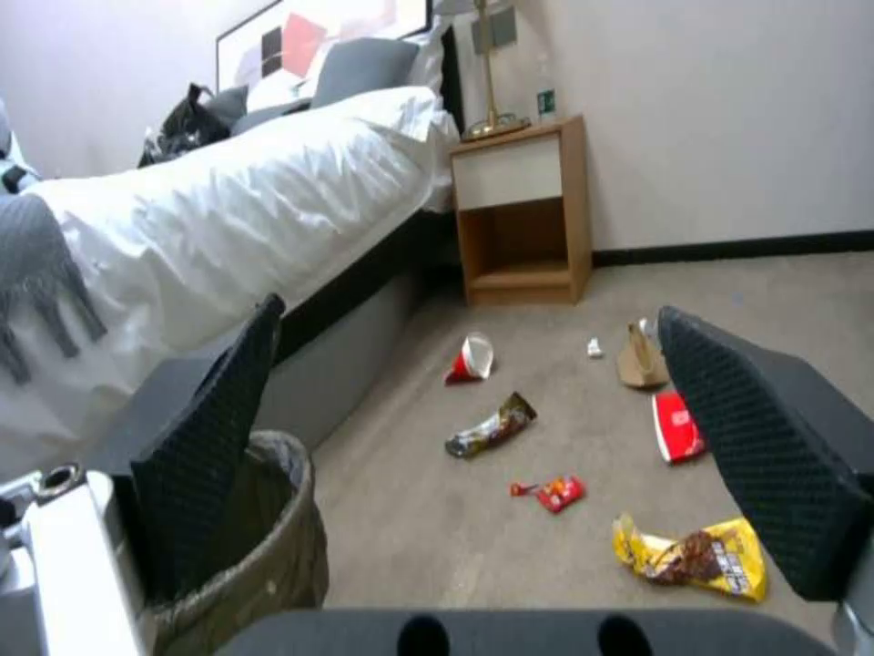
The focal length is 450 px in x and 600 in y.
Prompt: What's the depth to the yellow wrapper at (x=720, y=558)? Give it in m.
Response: Around 0.574 metres.

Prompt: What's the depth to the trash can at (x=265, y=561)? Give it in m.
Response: Around 0.395 metres.

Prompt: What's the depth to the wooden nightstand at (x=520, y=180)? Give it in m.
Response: Around 1.377 metres.

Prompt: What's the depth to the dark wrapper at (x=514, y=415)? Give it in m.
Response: Around 0.946 metres.

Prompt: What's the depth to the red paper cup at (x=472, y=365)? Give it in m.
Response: Around 1.158 metres.

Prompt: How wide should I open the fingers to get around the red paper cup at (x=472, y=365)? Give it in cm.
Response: Just about 9.3 centimetres.

